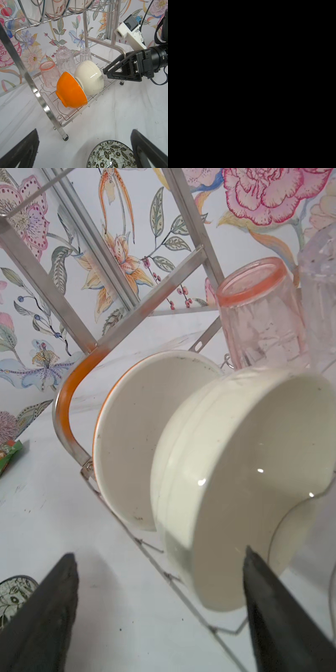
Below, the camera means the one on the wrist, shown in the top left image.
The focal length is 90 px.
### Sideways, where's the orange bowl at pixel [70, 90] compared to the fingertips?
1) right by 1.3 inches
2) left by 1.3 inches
2) left by 1.3 inches

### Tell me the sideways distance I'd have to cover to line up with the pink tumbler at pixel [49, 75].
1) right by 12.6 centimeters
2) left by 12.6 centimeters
2) left by 12.6 centimeters

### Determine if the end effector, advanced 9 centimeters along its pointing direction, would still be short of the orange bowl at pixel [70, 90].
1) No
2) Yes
2) Yes

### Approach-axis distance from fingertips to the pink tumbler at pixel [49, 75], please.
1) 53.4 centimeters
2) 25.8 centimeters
2) 25.8 centimeters

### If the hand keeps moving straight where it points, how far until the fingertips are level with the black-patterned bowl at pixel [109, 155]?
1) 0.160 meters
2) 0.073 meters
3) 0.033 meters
2) 0.073 meters

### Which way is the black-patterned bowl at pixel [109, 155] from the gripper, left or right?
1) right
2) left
1) right

